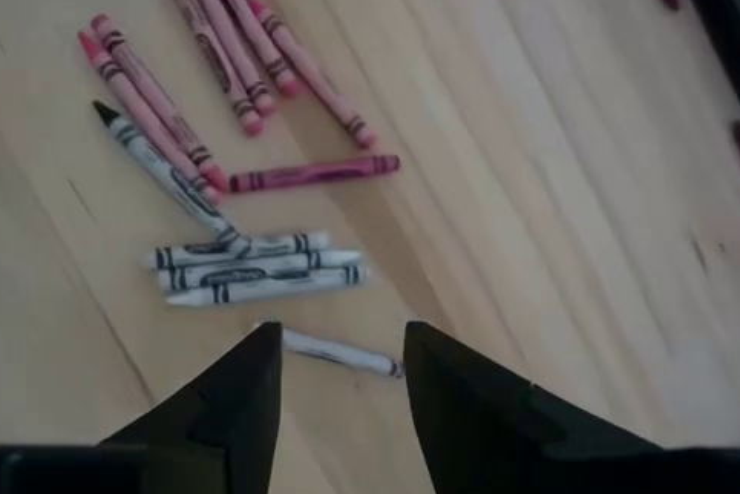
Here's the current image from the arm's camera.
With a horizontal ruler's zero at the left edge of the photo, which has the smaller reading, the purple crayon at (365, 167) or the white crayon at (181, 278)?
the white crayon
Measuring each object's horizontal distance from the right edge of the image, which is closer, the purple crayon at (365, 167) or the white crayon at (181, 278)?
the purple crayon
